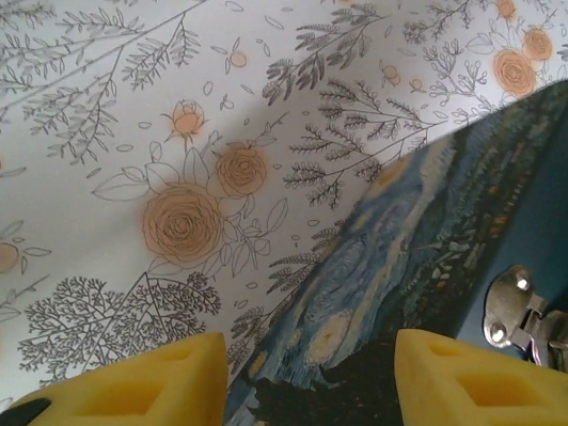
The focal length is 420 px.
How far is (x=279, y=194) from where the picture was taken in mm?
228

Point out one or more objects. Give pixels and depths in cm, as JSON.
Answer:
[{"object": "box", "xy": [439, 261], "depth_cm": 12.2}, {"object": "hasp", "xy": [514, 309], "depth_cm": 10.2}]

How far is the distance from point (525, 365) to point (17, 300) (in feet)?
0.644

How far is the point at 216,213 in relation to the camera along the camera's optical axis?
217 mm

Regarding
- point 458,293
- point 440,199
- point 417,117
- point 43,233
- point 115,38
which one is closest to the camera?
point 458,293

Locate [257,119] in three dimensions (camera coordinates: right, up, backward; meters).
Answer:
(-0.015, 0.053, -0.232)

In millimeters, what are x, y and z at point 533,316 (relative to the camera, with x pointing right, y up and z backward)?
(64, -27, -104)

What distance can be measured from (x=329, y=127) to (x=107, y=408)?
0.199m

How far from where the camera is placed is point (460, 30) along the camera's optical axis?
287mm

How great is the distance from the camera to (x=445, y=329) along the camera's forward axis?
0.101 metres

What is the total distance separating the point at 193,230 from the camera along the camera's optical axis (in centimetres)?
21.3

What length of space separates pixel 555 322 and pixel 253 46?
20.4 cm

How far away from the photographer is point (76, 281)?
194mm

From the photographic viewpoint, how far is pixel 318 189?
0.773 feet

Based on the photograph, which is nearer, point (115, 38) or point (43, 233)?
point (43, 233)

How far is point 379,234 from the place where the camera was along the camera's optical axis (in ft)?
0.562

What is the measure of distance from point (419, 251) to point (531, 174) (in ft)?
0.135

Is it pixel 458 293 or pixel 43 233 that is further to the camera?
pixel 43 233
